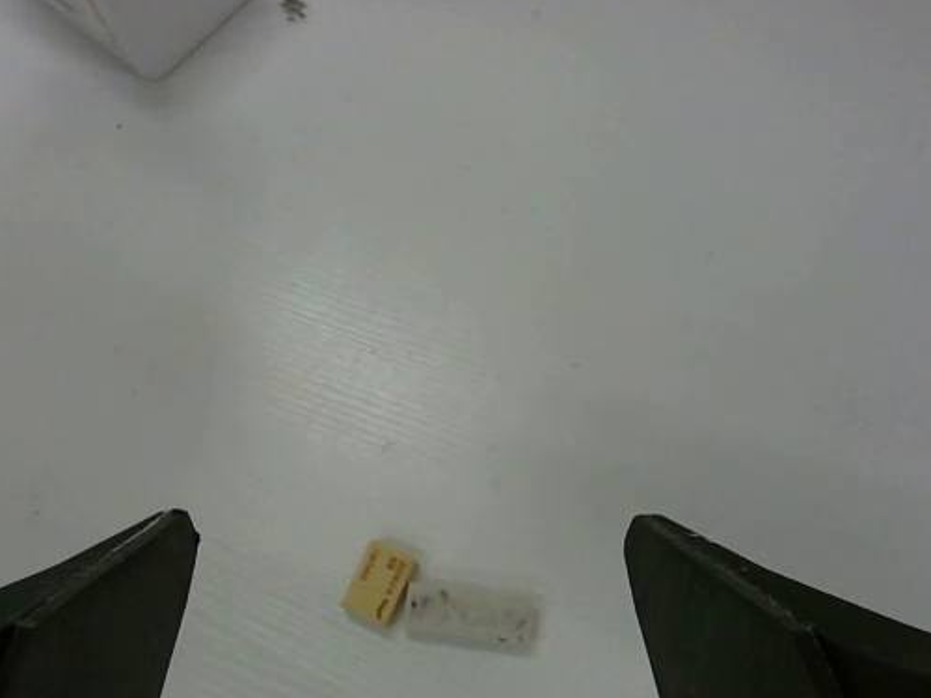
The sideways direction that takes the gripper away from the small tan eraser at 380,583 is right.
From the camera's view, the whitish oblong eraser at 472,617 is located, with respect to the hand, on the right.
